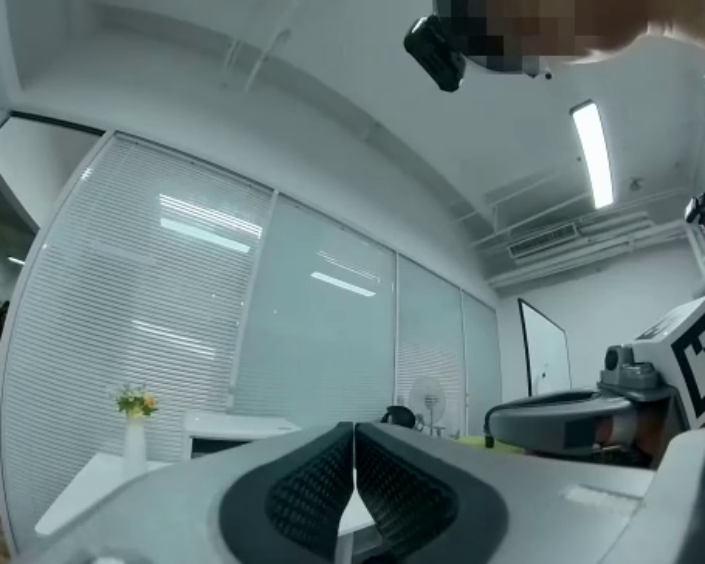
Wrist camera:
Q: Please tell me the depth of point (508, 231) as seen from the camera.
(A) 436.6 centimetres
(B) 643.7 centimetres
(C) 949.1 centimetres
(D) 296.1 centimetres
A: (D)
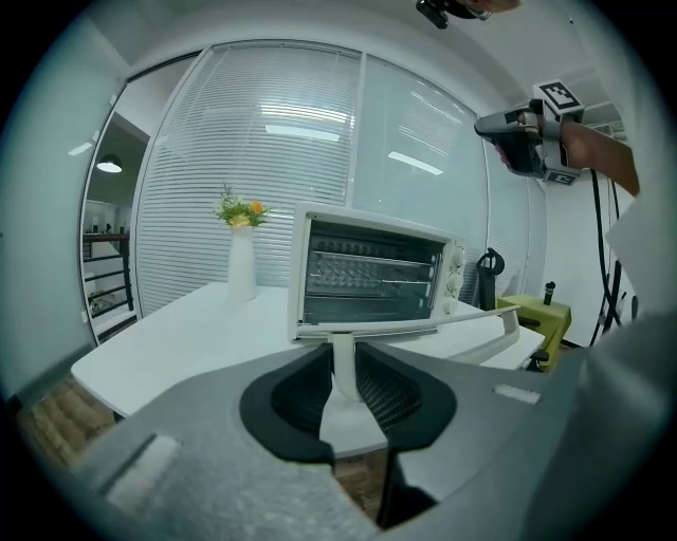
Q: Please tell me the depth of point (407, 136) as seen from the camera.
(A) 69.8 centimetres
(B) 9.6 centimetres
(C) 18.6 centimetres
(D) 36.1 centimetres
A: (A)
